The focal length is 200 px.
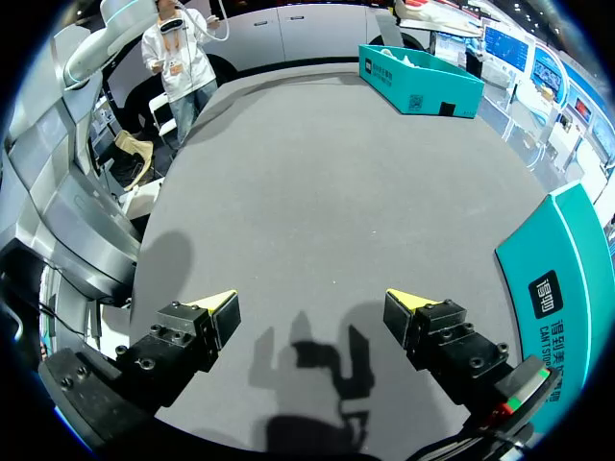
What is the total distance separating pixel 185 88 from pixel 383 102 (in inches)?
49.29

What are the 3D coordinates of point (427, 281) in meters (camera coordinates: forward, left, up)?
(0.221, -0.146, -0.078)

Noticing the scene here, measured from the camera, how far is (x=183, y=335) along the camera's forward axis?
2.24 inches

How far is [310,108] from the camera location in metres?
0.490

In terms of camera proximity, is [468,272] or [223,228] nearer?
[468,272]

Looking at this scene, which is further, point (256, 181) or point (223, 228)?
point (256, 181)

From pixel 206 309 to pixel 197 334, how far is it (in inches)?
0.58

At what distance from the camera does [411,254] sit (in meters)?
0.245

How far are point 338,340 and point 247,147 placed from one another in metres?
0.403

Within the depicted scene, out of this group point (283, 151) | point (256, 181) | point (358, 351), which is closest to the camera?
point (358, 351)

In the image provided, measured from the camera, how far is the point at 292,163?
14.30 inches

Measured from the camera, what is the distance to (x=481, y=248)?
230 mm

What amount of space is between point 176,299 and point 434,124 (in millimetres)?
660

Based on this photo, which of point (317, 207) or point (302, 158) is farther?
point (302, 158)

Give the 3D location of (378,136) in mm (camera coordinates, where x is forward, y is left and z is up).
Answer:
(391, -141, 178)

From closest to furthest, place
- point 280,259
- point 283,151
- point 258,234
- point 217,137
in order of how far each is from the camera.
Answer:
point 280,259
point 258,234
point 283,151
point 217,137

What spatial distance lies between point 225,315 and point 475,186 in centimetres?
42.8

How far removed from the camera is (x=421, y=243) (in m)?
0.251

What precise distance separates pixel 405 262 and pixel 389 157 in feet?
0.678

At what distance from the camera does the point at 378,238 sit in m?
0.263

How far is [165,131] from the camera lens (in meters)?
1.498

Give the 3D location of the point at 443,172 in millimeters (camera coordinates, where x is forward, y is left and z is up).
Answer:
(321, -250, 92)

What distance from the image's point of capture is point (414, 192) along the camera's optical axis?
11.85 inches
